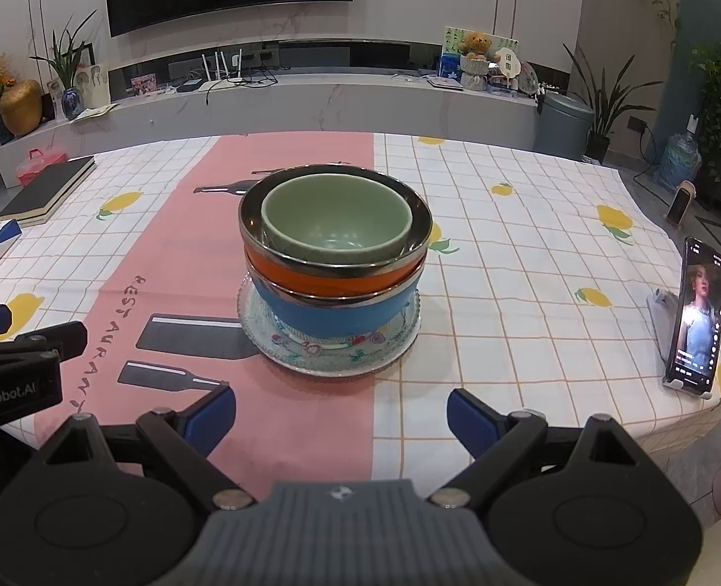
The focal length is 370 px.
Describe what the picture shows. A two-fingered gripper faces a table with a patterned cloth, where nested bowls sit on a plate, with a phone on a stand to the right and plants and a long shelf in the background.
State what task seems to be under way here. The robot seems to be stacking or unstacking bowls on a plate.
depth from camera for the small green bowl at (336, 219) 26.9cm.
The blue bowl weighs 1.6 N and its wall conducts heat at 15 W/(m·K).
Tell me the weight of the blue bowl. The blue bowl weighs 1.6 N.
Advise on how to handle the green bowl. Grip it gently by the rim and lift it straight up so it doesn't chip or knock the bowls around it.
